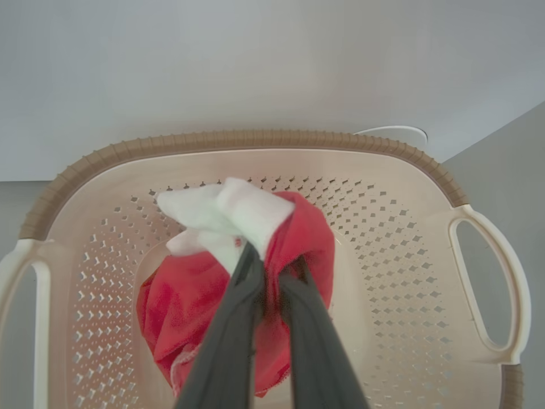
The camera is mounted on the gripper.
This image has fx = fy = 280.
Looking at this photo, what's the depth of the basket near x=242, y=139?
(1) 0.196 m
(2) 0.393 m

1

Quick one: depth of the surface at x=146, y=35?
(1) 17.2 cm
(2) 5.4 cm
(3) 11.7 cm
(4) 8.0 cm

3

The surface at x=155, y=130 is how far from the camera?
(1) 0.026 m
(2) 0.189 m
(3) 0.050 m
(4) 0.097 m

2

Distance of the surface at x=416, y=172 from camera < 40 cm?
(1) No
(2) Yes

2

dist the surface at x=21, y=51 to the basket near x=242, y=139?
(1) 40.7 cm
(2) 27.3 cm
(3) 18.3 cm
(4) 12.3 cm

4

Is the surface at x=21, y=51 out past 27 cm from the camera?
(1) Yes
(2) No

2

